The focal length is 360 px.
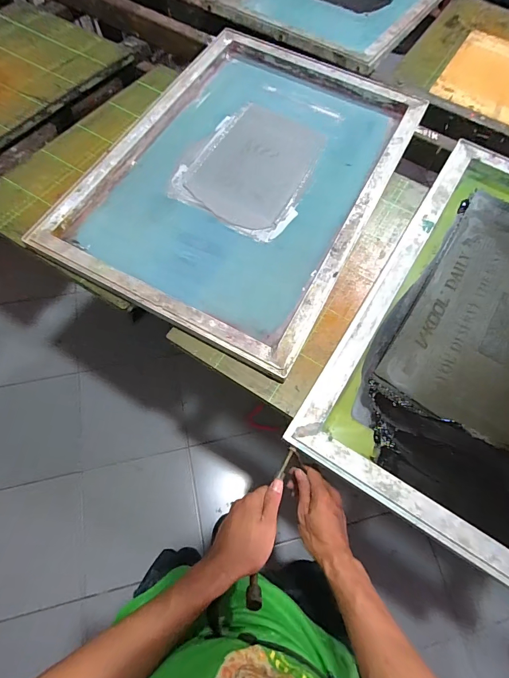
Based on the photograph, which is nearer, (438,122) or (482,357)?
(482,357)

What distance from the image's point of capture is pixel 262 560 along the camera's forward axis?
0.418 m

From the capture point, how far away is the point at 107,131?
860 mm

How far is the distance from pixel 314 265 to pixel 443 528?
17.94 inches

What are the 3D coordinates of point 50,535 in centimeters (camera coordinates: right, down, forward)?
(-76.8, 74.2, 133.9)

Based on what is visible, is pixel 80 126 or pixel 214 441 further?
pixel 214 441

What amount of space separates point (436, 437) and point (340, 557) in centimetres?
22.6

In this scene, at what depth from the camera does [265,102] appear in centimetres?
85.6

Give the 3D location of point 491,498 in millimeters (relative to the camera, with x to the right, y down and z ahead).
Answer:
(344, 232, 516)

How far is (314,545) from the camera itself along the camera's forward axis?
0.504 meters

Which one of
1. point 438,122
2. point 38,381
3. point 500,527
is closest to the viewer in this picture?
point 500,527

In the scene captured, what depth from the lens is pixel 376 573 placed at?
4.250ft

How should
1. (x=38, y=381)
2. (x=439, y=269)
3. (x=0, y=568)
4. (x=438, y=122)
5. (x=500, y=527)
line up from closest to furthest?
1. (x=500, y=527)
2. (x=439, y=269)
3. (x=438, y=122)
4. (x=0, y=568)
5. (x=38, y=381)

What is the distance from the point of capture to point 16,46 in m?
0.966

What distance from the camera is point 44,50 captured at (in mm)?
958

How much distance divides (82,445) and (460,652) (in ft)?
5.225

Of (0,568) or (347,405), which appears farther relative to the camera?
(0,568)

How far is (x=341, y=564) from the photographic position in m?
0.482

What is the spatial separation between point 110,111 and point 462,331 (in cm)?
93.9

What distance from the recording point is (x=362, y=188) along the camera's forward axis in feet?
2.362

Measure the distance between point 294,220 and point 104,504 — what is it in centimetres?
130.0

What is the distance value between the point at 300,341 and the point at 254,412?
3.164 ft

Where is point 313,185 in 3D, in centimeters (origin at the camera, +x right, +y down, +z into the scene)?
(12.3, -31.8, 73.7)
